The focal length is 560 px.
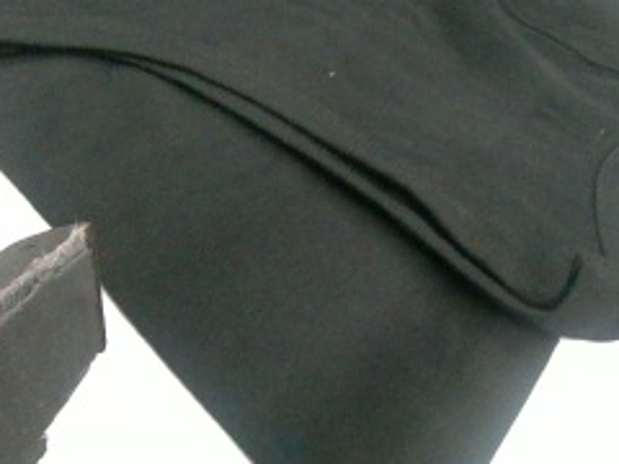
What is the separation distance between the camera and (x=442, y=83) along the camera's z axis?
24.1 centimetres

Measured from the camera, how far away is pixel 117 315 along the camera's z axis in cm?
16.0

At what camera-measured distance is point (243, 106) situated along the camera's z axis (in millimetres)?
209

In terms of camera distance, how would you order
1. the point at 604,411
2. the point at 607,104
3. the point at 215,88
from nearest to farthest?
the point at 604,411
the point at 215,88
the point at 607,104

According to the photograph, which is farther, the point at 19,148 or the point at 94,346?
the point at 19,148

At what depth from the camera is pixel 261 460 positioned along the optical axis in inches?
5.72

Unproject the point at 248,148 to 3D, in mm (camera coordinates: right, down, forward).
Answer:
(-22, -30, 201)

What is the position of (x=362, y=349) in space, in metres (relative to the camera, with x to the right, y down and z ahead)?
(0.016, 0.034, 0.166)

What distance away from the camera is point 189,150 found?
0.196 meters

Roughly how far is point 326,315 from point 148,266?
0.055m

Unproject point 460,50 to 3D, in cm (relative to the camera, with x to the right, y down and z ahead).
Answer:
(7.1, -8.5, 25.6)

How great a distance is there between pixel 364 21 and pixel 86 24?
0.122m

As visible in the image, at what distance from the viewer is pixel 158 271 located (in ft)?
0.553

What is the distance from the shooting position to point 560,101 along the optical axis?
0.808ft

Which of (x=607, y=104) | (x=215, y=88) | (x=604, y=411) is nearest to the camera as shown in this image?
(x=604, y=411)

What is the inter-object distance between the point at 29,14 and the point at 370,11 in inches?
5.83

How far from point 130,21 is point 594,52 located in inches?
8.81

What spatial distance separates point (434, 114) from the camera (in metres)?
0.229

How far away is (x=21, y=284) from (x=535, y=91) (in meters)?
0.236

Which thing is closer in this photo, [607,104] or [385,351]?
[385,351]

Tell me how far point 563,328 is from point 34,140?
0.178 meters

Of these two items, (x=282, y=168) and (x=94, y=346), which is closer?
(x=94, y=346)

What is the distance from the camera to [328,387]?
0.158 meters
